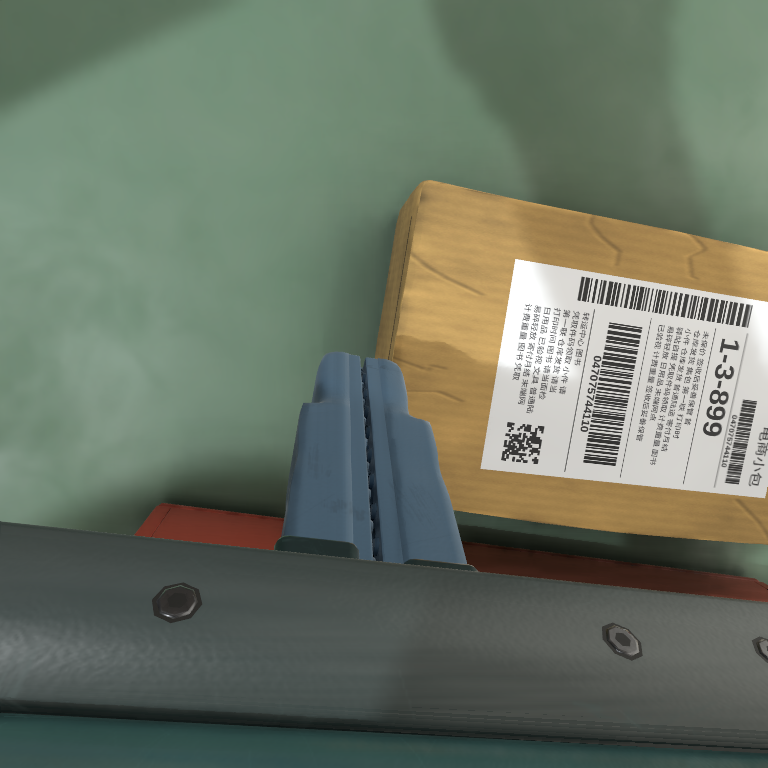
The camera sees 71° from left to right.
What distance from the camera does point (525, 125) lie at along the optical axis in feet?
0.766

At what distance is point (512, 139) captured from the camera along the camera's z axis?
0.233 m

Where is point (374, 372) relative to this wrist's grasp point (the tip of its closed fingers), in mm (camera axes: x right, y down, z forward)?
(5, -4, -12)

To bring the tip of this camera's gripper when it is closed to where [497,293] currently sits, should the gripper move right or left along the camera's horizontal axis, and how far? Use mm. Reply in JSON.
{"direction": "right", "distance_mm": 48}

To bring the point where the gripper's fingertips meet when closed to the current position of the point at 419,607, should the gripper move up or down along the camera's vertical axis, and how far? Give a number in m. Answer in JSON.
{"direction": "down", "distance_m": 0.025}

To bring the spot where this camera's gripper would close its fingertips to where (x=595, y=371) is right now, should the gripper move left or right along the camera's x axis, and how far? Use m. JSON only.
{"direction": "right", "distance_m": 0.086}

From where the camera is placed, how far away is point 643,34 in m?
0.236

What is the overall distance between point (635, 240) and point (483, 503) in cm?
11.0

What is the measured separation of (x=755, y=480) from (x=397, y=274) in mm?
164

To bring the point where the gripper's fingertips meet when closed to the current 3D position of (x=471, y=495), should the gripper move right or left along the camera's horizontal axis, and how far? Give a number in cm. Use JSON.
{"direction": "right", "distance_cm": 4.0}

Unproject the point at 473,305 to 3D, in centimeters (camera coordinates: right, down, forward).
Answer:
(3.1, -2.8, 18.9)

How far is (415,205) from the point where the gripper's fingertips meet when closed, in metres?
0.072

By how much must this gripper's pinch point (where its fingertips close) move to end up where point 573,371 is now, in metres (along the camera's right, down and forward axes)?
(0.077, -0.005, 0.045)

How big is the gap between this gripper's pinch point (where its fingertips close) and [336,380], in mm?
22

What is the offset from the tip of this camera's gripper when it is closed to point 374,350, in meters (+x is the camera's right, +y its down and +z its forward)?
(0.004, -0.015, 0.084)

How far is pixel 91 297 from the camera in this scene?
0.713ft

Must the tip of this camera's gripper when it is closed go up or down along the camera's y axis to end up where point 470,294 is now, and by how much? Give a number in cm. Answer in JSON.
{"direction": "up", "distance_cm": 3.2}

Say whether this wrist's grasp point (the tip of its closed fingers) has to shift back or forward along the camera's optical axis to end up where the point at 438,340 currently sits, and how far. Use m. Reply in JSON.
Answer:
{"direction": "forward", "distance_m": 0.037}

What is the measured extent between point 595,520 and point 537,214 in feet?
0.382

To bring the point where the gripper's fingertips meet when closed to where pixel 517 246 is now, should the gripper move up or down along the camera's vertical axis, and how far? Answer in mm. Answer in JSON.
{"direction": "up", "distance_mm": 49}
